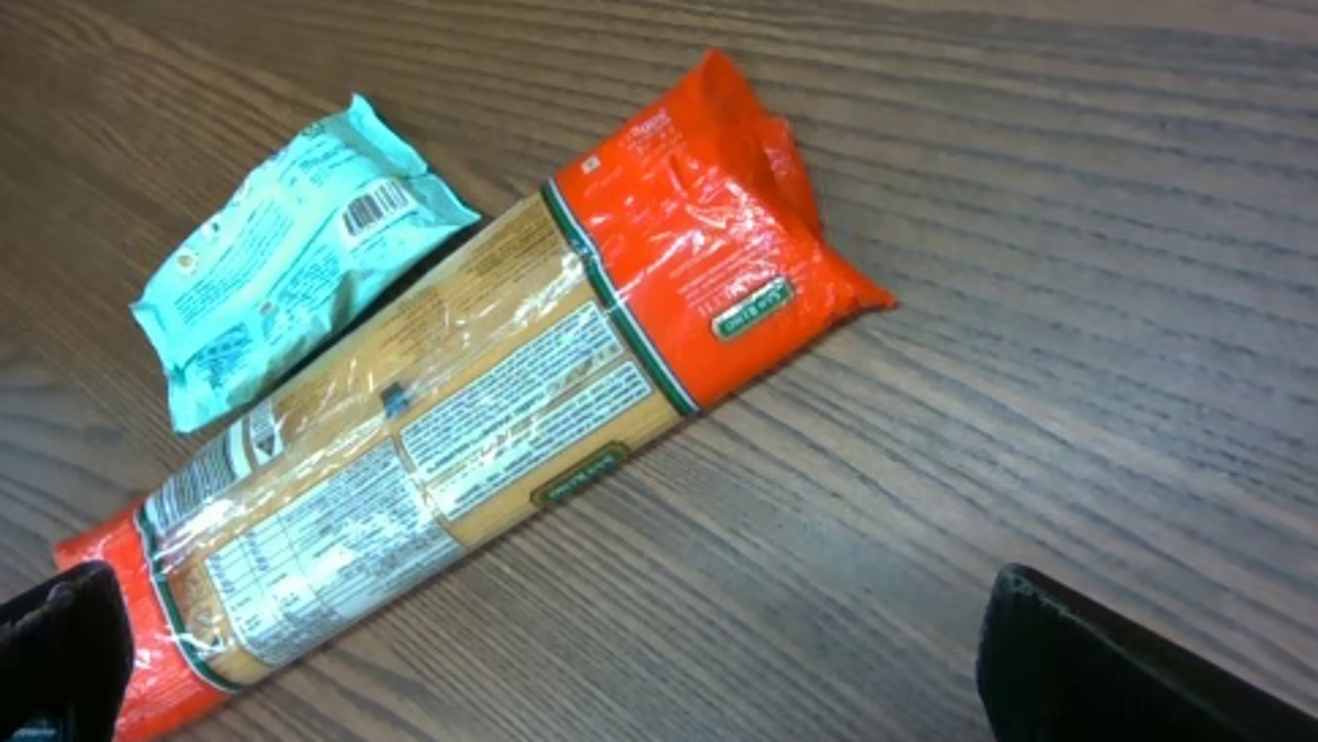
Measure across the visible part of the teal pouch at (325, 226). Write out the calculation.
Physical size ≈ 12.5 cm
Opposite edges: (162, 360), (417, 152)
Size in pixels = √((417 - 162)² + (360 - 152)²) = 329 px
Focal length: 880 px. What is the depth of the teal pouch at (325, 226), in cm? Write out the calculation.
Depth = focal length × physical size / size in pixels = 880 × 12.5 / 329 = 33.4 cm
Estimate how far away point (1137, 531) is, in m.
0.22
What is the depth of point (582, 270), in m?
0.26
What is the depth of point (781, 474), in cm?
25.6
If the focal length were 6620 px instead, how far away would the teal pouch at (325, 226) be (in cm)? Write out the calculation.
Depth = focal length × physical size / size in pixels = 6620 × 12.5 / 329 = 251.5 cm
